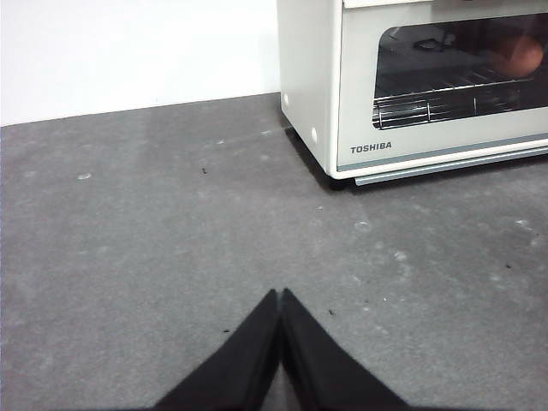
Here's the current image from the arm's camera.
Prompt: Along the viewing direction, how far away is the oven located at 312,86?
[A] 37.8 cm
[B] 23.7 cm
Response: A

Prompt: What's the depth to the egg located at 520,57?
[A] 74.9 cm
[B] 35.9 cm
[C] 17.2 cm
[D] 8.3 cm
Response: B

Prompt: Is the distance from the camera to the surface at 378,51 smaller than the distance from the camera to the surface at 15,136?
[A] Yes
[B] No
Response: A

